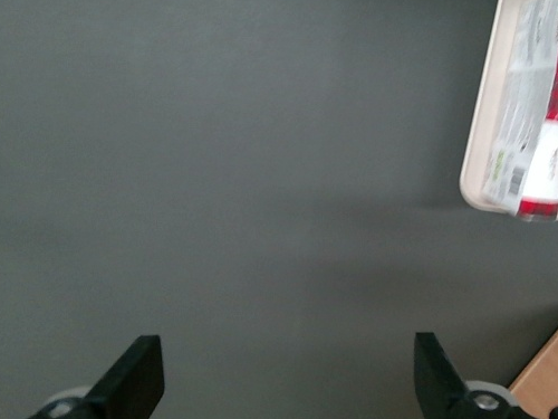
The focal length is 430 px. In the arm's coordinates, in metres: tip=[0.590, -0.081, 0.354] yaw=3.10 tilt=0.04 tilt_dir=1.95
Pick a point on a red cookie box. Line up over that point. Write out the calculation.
Red cookie box: at (546, 98)
Spot straight below the gripper: (300, 184)
Gap right in the image ≈ 0.235 m
Gap up in the image ≈ 0.094 m
Image right, in the arm's axes = (cos(yaw), sin(yaw)) = (cos(3.10), sin(3.10)) = (-0.999, 0.042)
Image up, in the arm's axes = (-sin(yaw), cos(yaw)) = (-0.042, -0.999)
Move = gap right × image right + gap up × image up = 0.235 × (-0.999, 0.042) + 0.094 × (-0.042, -0.999) = (-0.239, -0.084) m
Goal = tip + move = (0.590, -0.081) + (-0.239, -0.084) = (0.351, -0.165) m
Distance to move = √((-0.239)² + (-0.084)²) = 0.253 m
Lined up before the move (within 0.02 m)? 0.253 ≥ 0.02, so no
